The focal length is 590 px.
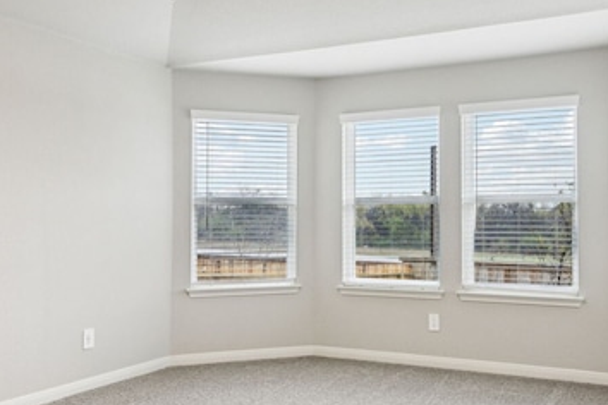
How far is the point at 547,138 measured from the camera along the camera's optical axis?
14.2 ft

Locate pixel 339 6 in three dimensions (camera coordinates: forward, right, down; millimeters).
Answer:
(3890, 241, -1279)

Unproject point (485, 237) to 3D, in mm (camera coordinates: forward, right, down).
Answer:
(4557, 1452, 283)

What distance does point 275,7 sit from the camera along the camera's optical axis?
400 centimetres

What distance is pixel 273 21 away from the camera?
4145mm

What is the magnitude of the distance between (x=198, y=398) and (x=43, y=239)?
1.49 metres

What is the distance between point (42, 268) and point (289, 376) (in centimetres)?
189

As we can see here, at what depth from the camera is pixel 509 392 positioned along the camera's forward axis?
390 cm

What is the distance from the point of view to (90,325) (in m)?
4.42

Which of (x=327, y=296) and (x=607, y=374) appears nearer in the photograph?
(x=607, y=374)

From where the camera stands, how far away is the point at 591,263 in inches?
161

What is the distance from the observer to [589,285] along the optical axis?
4.10 m

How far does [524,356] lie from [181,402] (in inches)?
99.3

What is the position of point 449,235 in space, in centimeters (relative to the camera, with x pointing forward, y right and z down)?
(465, 118, 27)

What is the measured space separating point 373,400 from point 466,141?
7.01 ft

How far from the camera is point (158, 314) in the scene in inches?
193

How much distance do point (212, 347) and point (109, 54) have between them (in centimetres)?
244

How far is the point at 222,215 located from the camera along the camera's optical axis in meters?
5.09

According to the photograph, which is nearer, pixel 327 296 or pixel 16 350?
pixel 16 350

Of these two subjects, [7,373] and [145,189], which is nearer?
[7,373]

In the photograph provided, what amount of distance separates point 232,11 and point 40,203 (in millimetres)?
1820
